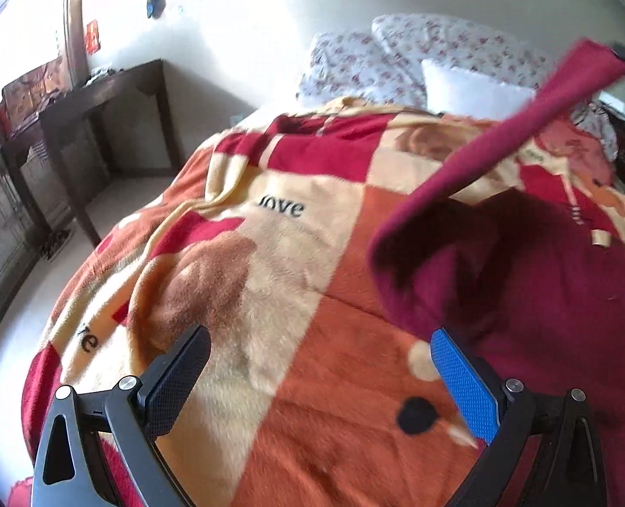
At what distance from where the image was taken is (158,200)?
348 mm

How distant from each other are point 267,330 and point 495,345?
16.5 cm

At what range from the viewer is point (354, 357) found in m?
0.168

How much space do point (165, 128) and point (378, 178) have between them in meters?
1.648

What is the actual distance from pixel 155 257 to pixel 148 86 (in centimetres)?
150.3

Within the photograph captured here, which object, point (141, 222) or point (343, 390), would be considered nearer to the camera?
point (343, 390)

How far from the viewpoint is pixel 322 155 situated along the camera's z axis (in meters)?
0.290

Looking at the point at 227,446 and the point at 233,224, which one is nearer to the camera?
the point at 227,446

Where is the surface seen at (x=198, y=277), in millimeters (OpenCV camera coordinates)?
(-89, 18, 194)

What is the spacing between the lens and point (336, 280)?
20.5 centimetres

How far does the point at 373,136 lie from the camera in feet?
1.138

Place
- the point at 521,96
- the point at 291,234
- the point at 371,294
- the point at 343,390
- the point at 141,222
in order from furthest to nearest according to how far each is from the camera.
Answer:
1. the point at 521,96
2. the point at 141,222
3. the point at 291,234
4. the point at 371,294
5. the point at 343,390

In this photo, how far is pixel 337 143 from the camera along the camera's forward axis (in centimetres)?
29.5

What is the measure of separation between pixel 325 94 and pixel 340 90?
0.055 metres

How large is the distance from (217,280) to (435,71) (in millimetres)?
828

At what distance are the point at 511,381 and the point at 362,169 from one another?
0.247m

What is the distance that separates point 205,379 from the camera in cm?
14.7

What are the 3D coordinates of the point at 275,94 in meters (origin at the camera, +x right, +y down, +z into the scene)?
(-0.189, -0.794, 1.146)

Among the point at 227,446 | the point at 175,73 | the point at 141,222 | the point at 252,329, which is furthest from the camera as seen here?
the point at 175,73

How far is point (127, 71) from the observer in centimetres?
87.5

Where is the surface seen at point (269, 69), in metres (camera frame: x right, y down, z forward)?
(-0.216, -0.890, 1.052)

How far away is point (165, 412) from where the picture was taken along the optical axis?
6.5cm

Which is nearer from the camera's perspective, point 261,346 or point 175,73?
point 261,346
